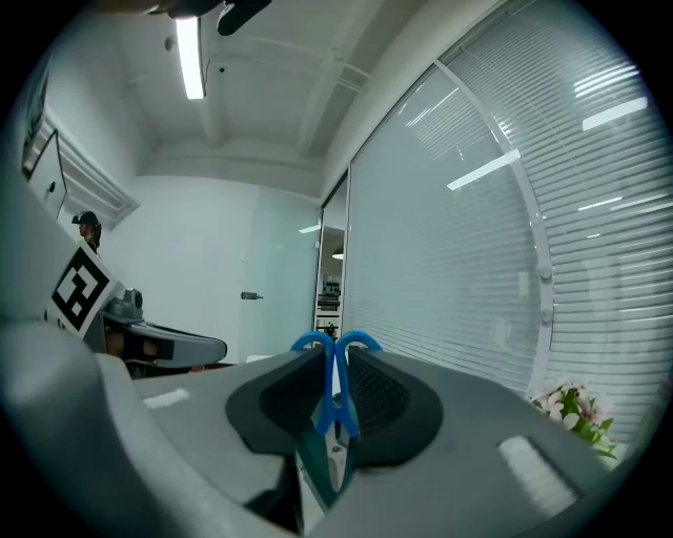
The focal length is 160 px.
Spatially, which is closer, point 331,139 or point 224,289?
point 224,289

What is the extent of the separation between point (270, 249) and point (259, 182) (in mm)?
1271

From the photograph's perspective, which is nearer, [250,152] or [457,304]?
[457,304]

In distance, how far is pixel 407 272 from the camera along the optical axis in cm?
68.9

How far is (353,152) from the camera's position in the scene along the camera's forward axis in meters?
1.358

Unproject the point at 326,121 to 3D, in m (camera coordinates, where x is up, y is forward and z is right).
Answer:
(2.321, 1.973, -0.160)

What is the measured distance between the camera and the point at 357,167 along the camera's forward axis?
52.18 inches

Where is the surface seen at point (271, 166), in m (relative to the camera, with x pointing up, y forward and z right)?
(1.736, 2.325, -1.101)

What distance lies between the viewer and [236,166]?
209.5 cm

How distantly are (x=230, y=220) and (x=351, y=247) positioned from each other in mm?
1614

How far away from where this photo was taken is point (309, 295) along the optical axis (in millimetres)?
2115

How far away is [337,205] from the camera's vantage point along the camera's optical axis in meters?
2.247

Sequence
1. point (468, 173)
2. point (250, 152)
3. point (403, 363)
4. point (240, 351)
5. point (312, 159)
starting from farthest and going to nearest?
point (312, 159), point (250, 152), point (240, 351), point (468, 173), point (403, 363)

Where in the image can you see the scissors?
(328, 390)

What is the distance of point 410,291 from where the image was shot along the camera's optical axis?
0.657 m

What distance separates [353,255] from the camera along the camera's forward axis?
1190mm

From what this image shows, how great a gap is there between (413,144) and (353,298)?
103.1 centimetres

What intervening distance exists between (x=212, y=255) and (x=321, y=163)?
7.883 ft
